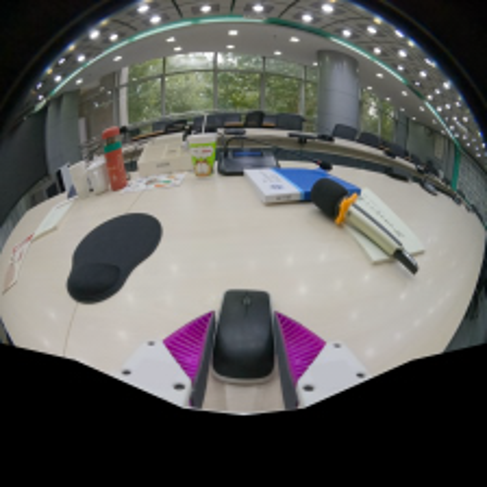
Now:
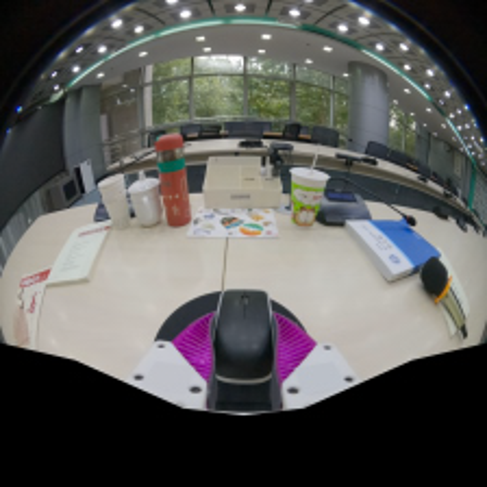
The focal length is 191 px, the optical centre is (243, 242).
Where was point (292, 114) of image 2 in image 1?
[261, 104]
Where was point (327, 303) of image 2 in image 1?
[189, 216]
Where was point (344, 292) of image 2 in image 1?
[210, 210]
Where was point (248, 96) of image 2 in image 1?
[219, 90]
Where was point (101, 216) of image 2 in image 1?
[71, 194]
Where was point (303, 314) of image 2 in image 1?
[166, 222]
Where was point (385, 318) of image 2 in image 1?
[245, 227]
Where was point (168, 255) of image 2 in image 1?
[104, 205]
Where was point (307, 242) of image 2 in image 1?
[200, 186]
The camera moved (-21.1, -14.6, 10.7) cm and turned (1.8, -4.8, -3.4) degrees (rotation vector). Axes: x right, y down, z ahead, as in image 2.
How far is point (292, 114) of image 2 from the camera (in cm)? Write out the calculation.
In image 1: (261, 104)
Lens distortion: too large to triangulate
Depth by eye ≈ 404.9 cm
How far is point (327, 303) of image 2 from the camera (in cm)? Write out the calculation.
In image 1: (189, 216)
Lens distortion: too large to triangulate
Depth by eye ≈ 27.9 cm
